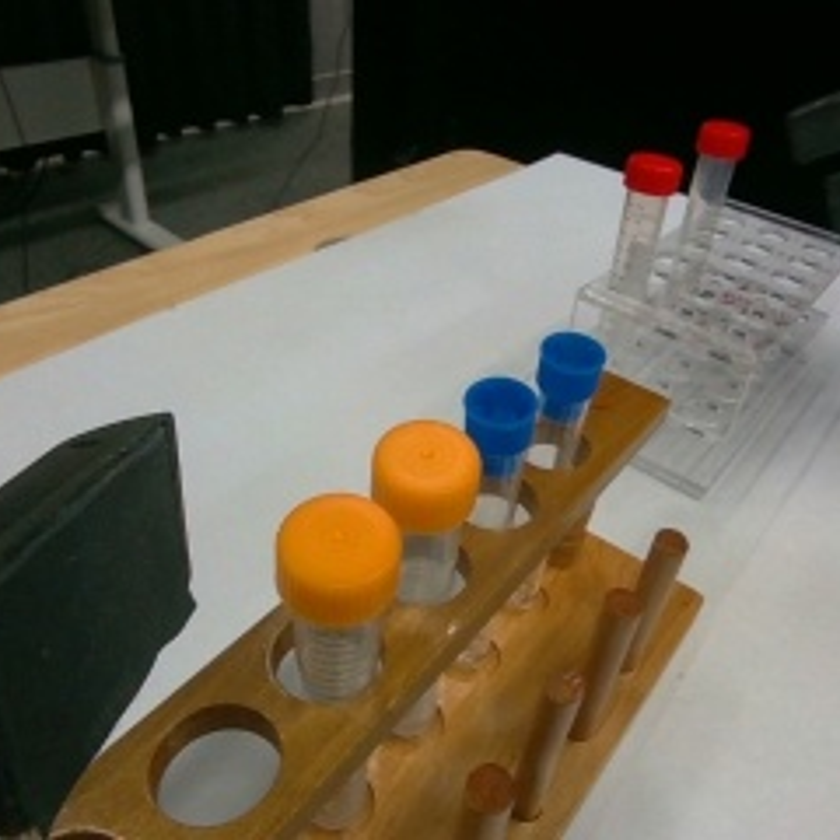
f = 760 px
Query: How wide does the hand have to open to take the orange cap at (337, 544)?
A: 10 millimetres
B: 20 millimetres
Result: B: 20 millimetres
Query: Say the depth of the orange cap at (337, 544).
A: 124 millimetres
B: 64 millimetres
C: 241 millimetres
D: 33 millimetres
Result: A: 124 millimetres
